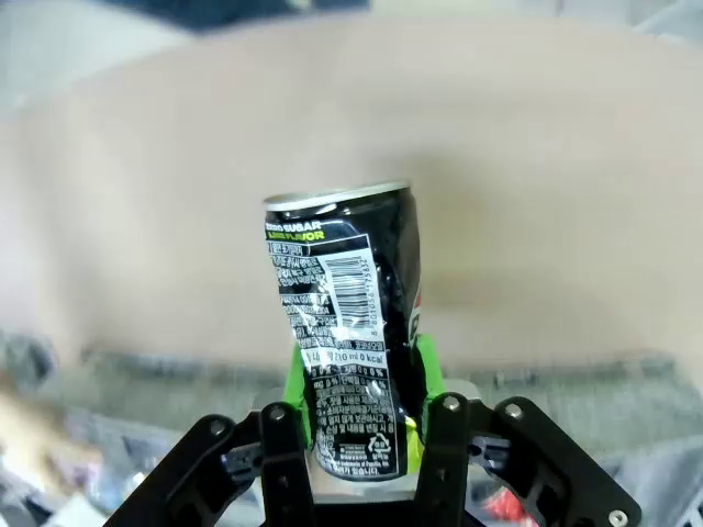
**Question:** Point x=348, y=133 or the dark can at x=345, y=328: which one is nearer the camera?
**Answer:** The dark can at x=345, y=328

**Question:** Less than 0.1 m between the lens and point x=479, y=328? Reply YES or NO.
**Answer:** NO

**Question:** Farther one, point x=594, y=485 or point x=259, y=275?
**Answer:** Point x=259, y=275

